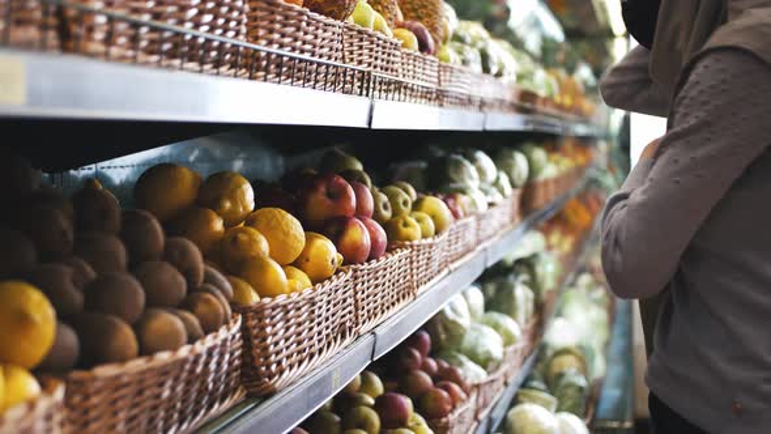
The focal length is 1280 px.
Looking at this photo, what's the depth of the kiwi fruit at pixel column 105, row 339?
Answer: It's about 113.0 cm away.
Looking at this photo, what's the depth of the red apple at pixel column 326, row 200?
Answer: It's about 178.6 cm away.
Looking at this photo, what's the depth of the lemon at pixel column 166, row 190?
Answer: It's about 151.0 cm away.
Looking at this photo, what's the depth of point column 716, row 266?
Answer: It's about 148.9 cm away.
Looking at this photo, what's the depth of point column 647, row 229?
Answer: It's about 144.9 cm away.
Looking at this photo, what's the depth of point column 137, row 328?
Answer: It's about 117.6 cm away.
